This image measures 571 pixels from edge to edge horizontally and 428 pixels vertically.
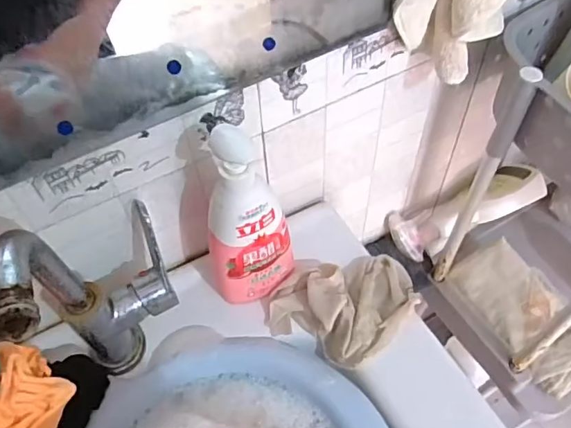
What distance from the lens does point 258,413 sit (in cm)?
50.4

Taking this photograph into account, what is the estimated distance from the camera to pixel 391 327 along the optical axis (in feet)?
1.695

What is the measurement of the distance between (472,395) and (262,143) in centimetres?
31.8

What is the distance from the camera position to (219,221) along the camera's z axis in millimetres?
449

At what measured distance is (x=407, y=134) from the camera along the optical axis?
2.111 ft

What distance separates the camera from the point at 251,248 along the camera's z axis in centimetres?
47.3

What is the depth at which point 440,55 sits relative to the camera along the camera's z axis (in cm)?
49.6

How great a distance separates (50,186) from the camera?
416 millimetres

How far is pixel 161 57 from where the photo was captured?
0.382 meters

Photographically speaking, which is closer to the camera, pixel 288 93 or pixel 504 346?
pixel 288 93

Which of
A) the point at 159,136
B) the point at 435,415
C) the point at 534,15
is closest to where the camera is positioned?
the point at 159,136

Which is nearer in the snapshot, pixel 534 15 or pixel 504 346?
pixel 534 15

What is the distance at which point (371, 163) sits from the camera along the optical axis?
0.644 meters

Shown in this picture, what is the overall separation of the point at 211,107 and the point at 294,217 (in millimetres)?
216

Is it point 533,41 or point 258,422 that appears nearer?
point 258,422

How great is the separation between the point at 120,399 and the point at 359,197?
38.2 centimetres

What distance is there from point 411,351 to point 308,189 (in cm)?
21.6

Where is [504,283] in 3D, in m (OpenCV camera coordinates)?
(0.347, 0.110, 0.805)

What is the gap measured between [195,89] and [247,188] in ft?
0.297

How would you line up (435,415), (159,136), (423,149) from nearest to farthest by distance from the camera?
1. (159,136)
2. (435,415)
3. (423,149)

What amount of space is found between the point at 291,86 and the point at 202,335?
0.875 ft

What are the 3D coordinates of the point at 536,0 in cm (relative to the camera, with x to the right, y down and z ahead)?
(28.3, -24.2, 57.2)

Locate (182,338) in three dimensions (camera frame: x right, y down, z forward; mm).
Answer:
(-107, 129, 525)
